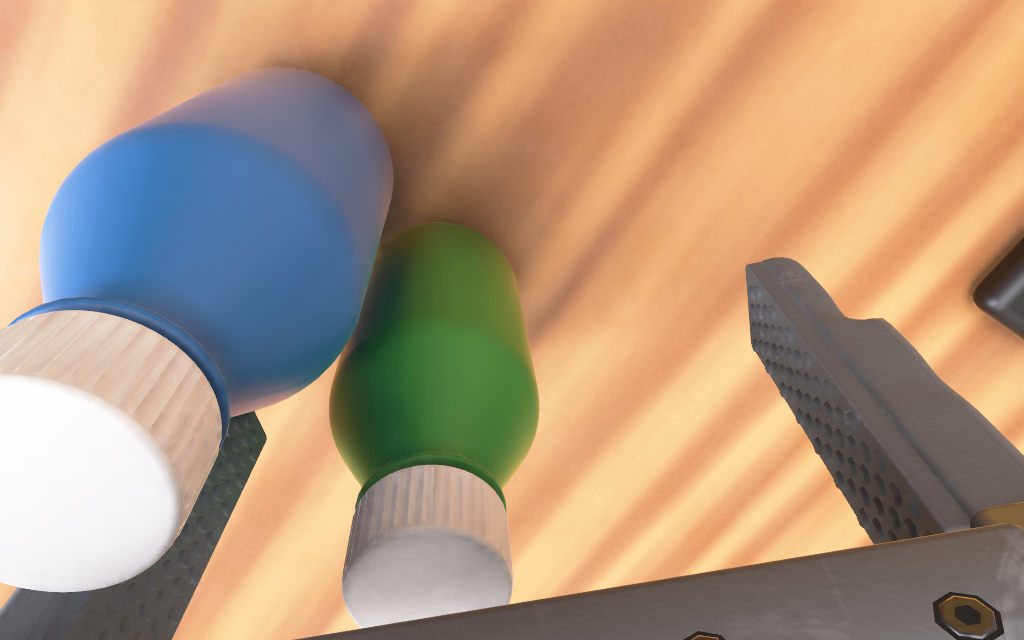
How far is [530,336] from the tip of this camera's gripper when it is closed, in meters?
0.08

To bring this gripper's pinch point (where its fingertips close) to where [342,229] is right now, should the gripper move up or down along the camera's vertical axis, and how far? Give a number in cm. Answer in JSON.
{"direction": "up", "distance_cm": 2.4}

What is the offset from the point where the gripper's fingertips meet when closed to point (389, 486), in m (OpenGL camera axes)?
(-0.016, -0.020, 0.035)

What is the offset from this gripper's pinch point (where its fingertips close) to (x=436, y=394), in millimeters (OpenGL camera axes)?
(-10, -7, 16)

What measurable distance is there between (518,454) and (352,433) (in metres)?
0.04

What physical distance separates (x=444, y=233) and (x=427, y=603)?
11.0cm

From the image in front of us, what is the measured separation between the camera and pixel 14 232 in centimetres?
20.3

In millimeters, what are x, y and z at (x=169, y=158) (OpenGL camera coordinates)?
(-54, 25, -111)

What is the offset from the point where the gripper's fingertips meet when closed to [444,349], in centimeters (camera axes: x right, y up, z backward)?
(-0.9, 0.2, 1.0)

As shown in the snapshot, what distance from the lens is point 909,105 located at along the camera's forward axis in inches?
8.11

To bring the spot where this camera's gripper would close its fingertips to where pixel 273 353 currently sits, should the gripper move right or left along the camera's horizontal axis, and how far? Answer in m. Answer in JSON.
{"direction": "left", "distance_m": 0.033}

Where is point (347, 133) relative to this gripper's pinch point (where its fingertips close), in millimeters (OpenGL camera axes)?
(-33, 50, -5)

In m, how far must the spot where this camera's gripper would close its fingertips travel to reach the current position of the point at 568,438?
0.10

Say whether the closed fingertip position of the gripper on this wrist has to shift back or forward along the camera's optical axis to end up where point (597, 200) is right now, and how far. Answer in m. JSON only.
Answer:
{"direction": "forward", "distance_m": 0.058}

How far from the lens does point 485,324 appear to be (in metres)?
0.15

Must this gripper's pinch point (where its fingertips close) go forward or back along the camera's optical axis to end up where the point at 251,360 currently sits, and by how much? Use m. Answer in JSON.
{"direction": "back", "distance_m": 0.047}

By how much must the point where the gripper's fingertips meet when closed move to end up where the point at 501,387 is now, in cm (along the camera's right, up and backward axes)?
(0.2, -0.6, 0.8)

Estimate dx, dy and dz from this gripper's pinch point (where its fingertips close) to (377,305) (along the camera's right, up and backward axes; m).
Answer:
(-0.027, 0.011, -0.011)

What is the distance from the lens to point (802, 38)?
0.20m

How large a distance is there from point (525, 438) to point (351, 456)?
0.04m
